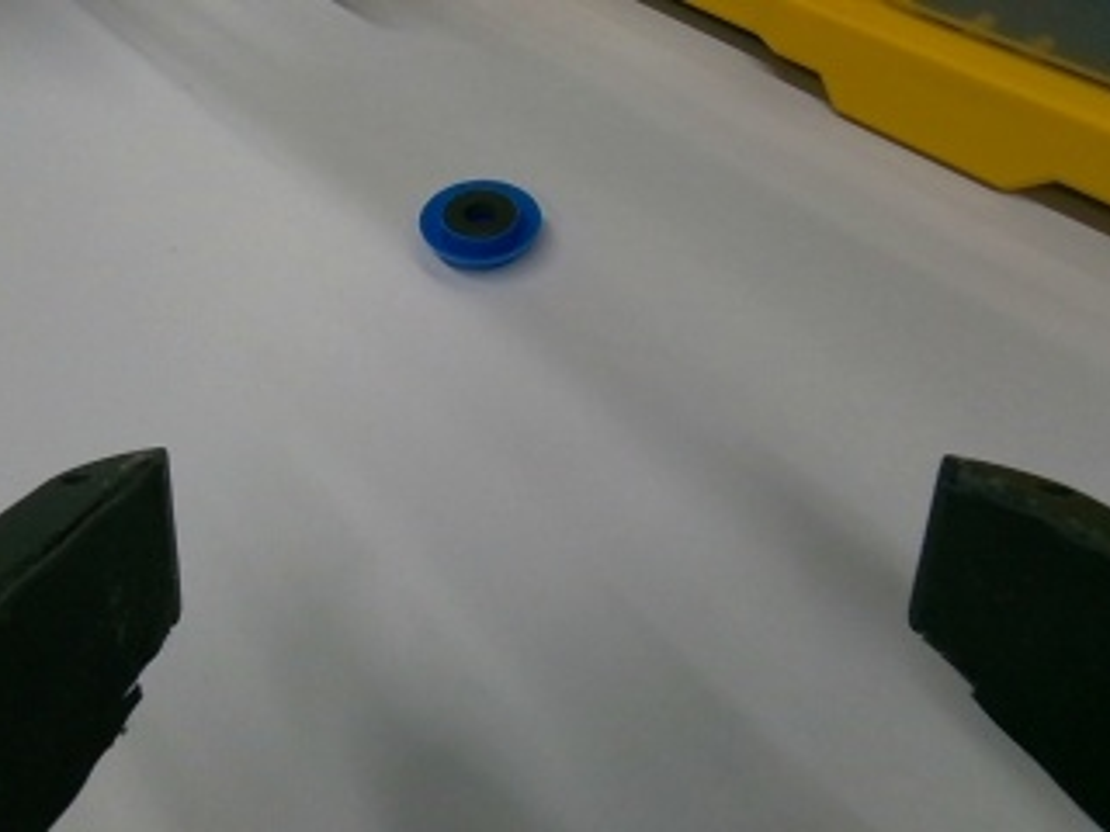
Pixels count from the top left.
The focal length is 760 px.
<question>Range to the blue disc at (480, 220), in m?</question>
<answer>0.183 m</answer>
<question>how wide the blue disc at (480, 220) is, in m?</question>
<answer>0.028 m</answer>
